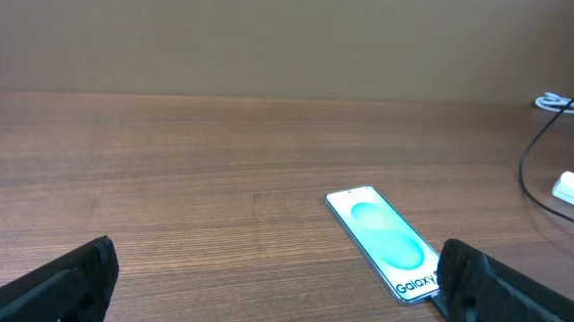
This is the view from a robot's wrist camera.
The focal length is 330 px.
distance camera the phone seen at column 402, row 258 315 mm
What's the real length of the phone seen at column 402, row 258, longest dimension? 141 mm
